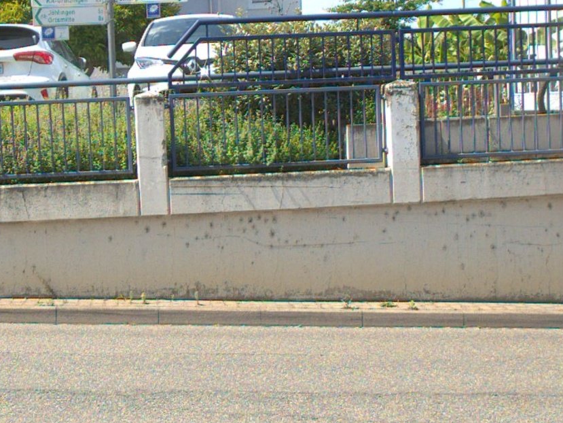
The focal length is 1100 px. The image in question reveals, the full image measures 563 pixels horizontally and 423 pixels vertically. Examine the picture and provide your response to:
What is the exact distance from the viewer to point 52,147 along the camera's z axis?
11.3 meters

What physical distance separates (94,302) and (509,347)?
403 cm

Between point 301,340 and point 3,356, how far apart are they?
2.70m

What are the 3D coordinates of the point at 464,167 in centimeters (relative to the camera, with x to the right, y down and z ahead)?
(183, -42, 1131)

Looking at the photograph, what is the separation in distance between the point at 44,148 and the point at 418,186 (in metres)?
3.85

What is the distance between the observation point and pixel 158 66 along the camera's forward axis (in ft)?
43.6

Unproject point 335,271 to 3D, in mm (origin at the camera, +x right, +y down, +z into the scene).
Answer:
(546, 579, 11343)

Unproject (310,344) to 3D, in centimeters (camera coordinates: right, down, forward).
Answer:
(24, 110, 967)

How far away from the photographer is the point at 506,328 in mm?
10882

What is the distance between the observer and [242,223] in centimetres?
1119

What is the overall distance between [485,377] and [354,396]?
1.31 metres

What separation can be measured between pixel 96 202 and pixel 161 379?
11.0 ft

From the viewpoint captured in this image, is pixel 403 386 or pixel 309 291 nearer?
pixel 403 386

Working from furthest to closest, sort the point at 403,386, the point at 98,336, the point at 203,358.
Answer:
the point at 98,336 > the point at 203,358 > the point at 403,386

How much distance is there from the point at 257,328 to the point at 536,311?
281 cm

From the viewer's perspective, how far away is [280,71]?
38.1ft

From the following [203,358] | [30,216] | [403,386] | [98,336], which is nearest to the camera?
[403,386]

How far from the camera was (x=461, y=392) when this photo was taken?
7.88 metres

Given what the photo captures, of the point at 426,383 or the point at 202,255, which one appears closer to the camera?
the point at 426,383

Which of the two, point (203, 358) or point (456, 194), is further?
point (456, 194)

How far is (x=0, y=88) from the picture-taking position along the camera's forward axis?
11.2m

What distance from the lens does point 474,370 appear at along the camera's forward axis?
28.5ft

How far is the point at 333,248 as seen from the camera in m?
11.3
